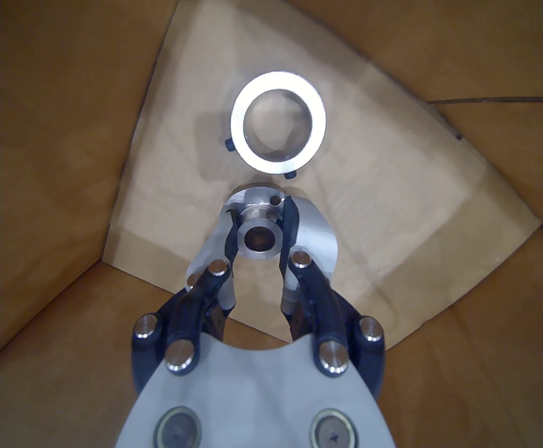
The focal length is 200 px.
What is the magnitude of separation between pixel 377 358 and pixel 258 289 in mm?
121

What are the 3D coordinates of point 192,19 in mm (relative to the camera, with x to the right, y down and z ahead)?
(-35, -100, 96)

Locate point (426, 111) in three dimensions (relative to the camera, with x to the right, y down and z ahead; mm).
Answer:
(93, -59, 106)

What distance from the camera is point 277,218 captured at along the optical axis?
11.9 cm

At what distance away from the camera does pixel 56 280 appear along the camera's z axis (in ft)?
0.399

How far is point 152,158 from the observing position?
129 millimetres

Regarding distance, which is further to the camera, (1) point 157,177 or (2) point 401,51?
(1) point 157,177

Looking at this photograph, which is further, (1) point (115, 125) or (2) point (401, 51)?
(1) point (115, 125)

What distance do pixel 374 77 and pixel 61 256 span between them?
20.6cm

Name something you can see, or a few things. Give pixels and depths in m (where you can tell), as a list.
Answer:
- steel ring (236, 124)
- flanged bushing (252, 211): 0.121 m

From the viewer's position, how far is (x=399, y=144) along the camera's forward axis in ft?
0.379

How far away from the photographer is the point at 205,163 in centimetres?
12.8

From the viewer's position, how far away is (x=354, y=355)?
6.3 centimetres

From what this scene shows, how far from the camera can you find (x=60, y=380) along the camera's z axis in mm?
100

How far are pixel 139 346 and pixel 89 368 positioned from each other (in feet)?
0.306

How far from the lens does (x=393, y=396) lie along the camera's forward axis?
0.172m

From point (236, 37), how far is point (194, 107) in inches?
1.65

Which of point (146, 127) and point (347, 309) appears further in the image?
point (146, 127)
